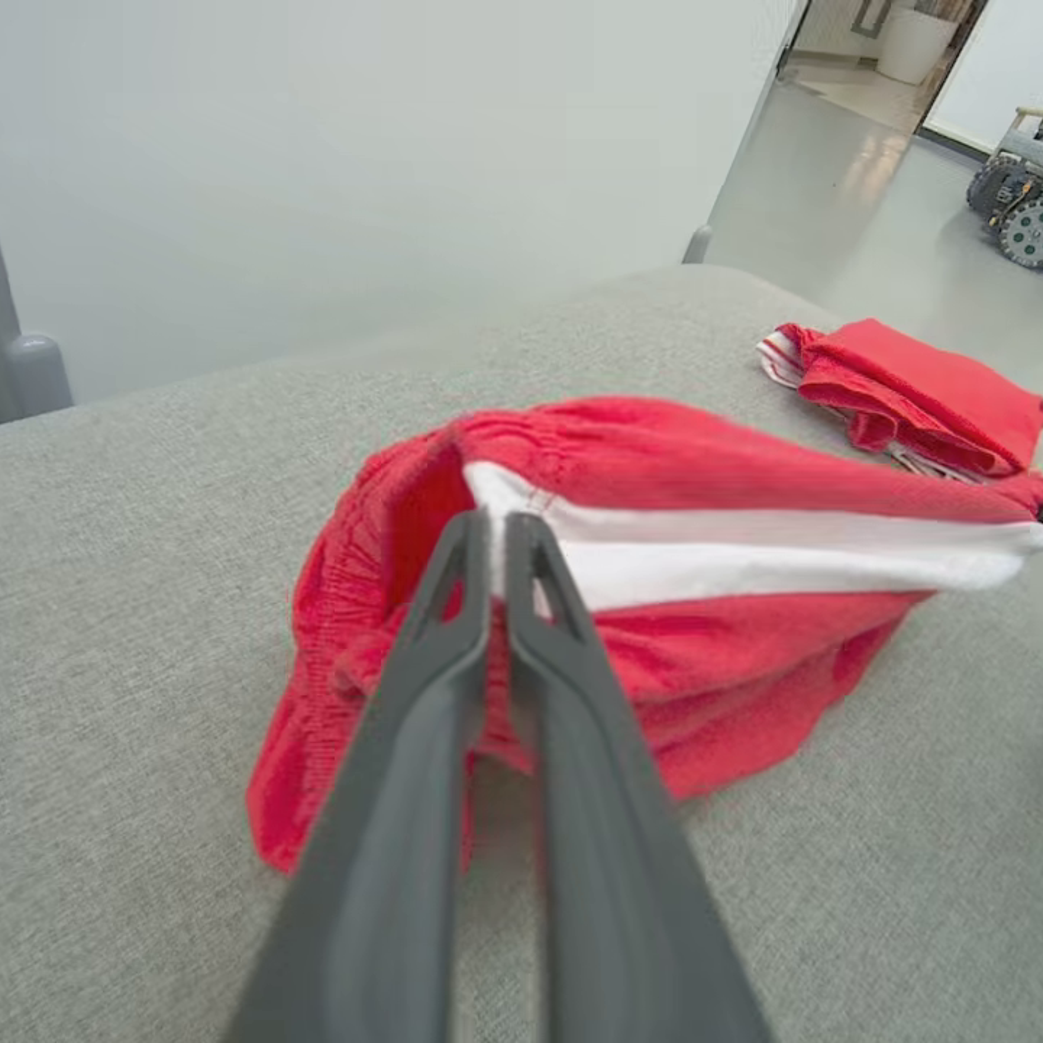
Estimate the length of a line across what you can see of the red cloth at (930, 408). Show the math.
True size ≈ 15.8 cm
Edge pixels: (799, 356), (1033, 450)
Size in the image = √((1033 − 799)² + (450 − 356)²) = 252 px
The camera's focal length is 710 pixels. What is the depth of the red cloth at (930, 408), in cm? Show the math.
Distance = focal length × true size ÷ size in the image = 710 × 15.8 ÷ 252 = 44.5 cm
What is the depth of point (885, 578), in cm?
17.4
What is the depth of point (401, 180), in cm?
70.8
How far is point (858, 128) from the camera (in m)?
3.536
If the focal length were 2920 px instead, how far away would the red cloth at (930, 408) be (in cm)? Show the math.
Distance = focal length × true size ÷ size in the image = 2920 × 15.8 ÷ 252 = 183.1 cm
